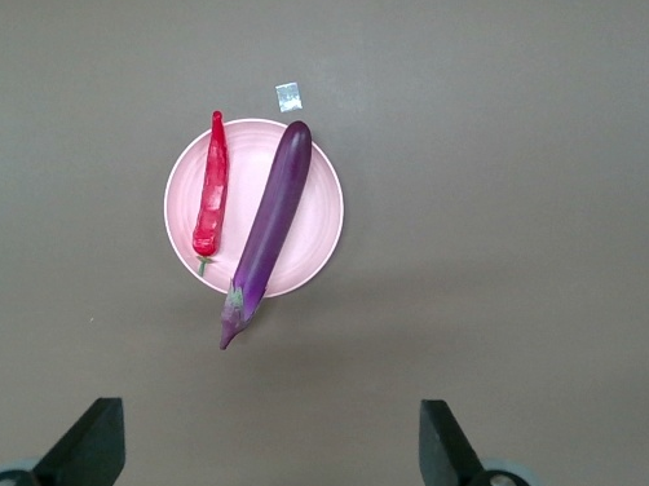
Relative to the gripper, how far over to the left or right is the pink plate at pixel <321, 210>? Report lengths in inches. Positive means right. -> +1.1
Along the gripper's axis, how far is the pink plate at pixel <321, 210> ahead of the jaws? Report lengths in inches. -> 15.7
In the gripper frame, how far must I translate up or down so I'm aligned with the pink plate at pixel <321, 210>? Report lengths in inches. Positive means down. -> -1.6
